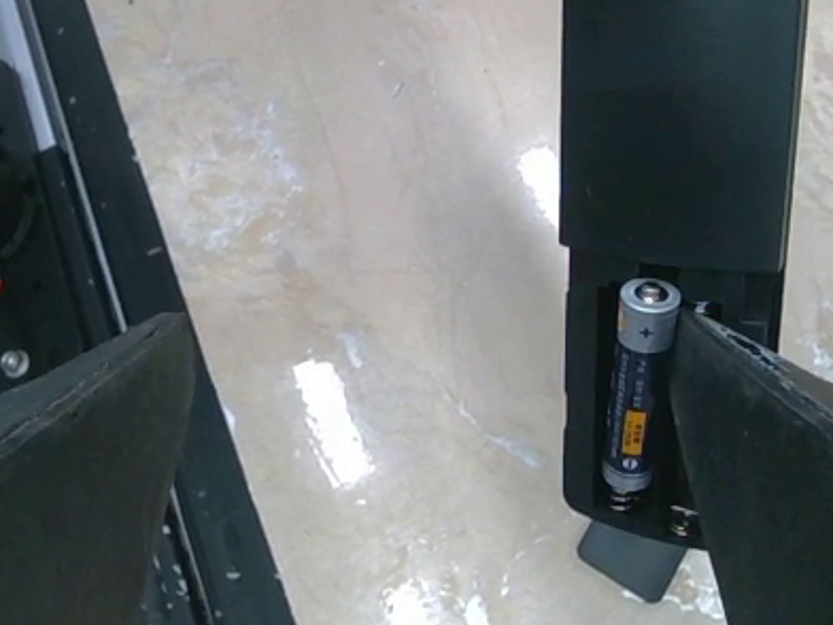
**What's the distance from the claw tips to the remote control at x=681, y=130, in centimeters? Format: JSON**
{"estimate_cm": 5.5}

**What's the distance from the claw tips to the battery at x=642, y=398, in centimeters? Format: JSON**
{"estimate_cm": 3.9}

